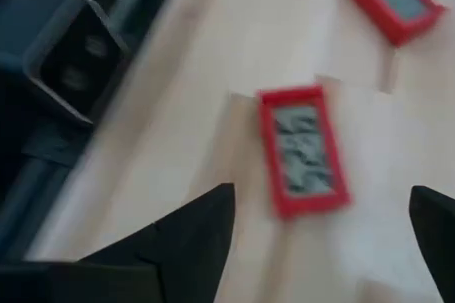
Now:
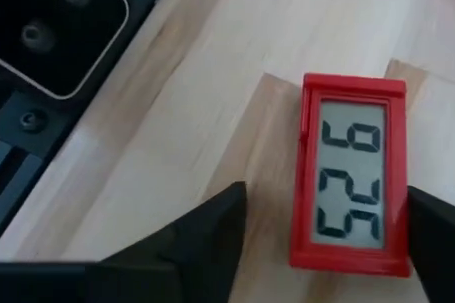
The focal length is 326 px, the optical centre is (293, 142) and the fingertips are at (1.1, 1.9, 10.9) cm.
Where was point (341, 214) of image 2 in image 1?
[300, 176]
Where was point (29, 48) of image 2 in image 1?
[70, 87]
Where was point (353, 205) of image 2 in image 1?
[307, 169]
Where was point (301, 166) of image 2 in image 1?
[267, 150]
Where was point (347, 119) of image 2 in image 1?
[292, 116]
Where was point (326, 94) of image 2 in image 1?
[275, 103]
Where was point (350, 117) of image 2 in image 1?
[293, 115]
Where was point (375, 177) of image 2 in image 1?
[317, 149]
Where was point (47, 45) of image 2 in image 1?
[83, 84]
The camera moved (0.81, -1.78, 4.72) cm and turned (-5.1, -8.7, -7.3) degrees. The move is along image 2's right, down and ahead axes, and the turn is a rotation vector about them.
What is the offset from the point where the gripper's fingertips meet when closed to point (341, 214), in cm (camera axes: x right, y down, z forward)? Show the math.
Match in image 1: (300, 176)
Lens distortion: small
Corrected for the turn = (300, 176) rotated by (5.1, 8.7, 7.3) degrees = (347, 151)
Disparity in y = 151 - 214 = -63 px
Pixels from centre = 151 - 142 = 9 px
Depth = (focal length · move down - pixels from centre · move ahead) / disparity = (326 · (-1.78) - 9 · 4.72) / (-63) = (-580.28 - 42.48) / (-63) = -622.76 / (-63) = 9.9 cm
Right of the camera = (x - centre x) · depth / focal length = (341 - 293) · 9.9 / 326 = 1.5 cm
Down from the camera = (y - centre y) · depth / focal length = (214 - 142) · 9.9 / 326 = 2.2 cm
From the fingertips = (right, down, depth) - fingertips = (1.5, 2.2, 9.9) - (1.1, 1.9, 10.9) = (0.4, 0.3, -1.0) cm
If I closed now, would that point be between the fingertips? yes
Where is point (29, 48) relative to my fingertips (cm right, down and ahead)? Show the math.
Match in image 1: (70, 87)
Lens distortion: small
Corrected for the turn = (70, 87) rotated by (5.1, 8.7, 7.3) degrees = (142, 39)
Disparity in x = 142 - 29 = 113 px
Pixels from centre = 142 - 293 = -151 px
Depth = (focal length · move right - pixels from centre · move ahead) / disparity = (326 · 0.81 - (-151) · 4.72) / 113 = (264.06 - (-712.72)) / 113 = 976.78 / 113 = 8.6 cm
Right of the camera = (x - centre x) · depth / focal length = (29 - 293) · 8.6 / 326 = -7.0 cm
Down from the camera = (y - centre y) · depth / focal length = (48 - 142) · 8.6 / 326 = -2.5 cm
From the fingertips = (right, down, depth) - fingertips = (-7.0, -2.5, 8.6) - (1.1, 1.9, 10.9) = (-8.1, -4.4, -2.3) cm
If I closed now, would that point be between the fingertips? no
